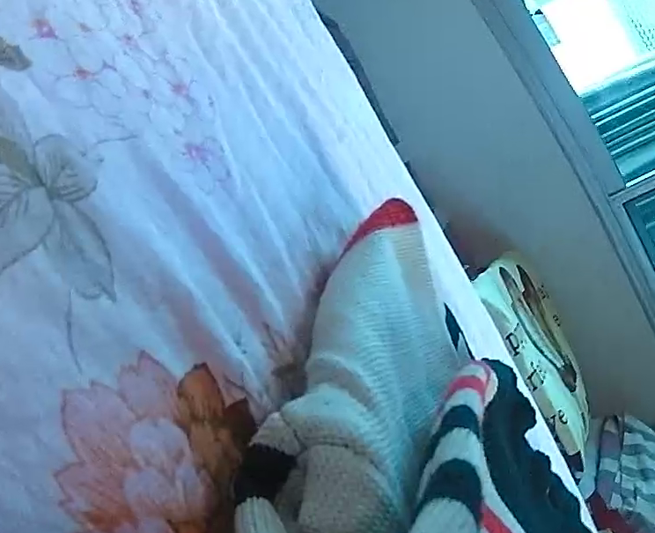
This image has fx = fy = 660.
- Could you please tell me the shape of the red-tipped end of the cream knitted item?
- It narrows to a rounded point.
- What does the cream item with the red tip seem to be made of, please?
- Knitted fabric
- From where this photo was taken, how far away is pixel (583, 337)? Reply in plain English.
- Pixel (583, 337) appears at a camera distance of 5.9 feet.
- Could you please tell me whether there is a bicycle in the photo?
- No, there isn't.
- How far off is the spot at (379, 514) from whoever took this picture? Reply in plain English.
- The depth of the spot at (379, 514) is 0.4 feet.
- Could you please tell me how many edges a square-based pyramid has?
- Eight edges
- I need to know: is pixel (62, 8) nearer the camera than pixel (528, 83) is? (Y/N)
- Y
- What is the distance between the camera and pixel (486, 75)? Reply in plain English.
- The photo places pixel (486, 75) at a depth of 5.6 feet.
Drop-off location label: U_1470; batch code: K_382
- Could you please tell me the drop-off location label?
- The drop-off location label is U_1470.
